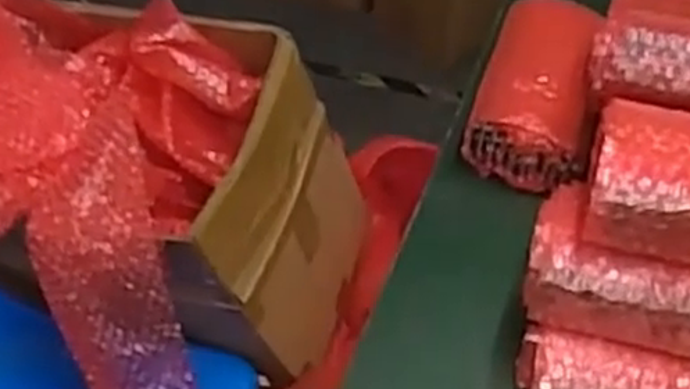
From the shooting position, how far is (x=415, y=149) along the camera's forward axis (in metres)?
1.277

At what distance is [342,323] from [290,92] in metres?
0.328

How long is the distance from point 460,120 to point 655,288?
1.036 feet

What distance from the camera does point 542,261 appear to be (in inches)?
27.55

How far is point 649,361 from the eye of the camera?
69.4cm

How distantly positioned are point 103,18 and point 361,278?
1.384 ft

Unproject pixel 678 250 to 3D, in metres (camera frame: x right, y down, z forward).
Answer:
(0.223, 0.037, 0.672)

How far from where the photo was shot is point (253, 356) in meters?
1.122

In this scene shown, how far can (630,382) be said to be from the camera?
27.13 inches

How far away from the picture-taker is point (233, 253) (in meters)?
0.978

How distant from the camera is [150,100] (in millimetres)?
1054

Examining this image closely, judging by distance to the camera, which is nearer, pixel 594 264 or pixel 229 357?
pixel 594 264

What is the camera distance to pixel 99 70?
1.067 m

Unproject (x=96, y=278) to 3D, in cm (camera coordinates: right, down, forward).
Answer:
(-22.6, 7.6, 92.5)

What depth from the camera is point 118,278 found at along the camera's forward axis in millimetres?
921

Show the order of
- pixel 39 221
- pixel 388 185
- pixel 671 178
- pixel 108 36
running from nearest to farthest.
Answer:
1. pixel 671 178
2. pixel 39 221
3. pixel 108 36
4. pixel 388 185

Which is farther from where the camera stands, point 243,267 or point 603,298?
point 243,267

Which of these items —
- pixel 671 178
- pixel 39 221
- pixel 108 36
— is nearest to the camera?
pixel 671 178

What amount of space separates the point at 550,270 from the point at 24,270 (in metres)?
0.618

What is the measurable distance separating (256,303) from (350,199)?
0.762 feet

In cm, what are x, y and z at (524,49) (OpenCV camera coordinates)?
(16.4, -13.3, 92.1)

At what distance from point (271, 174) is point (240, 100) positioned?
8.7cm
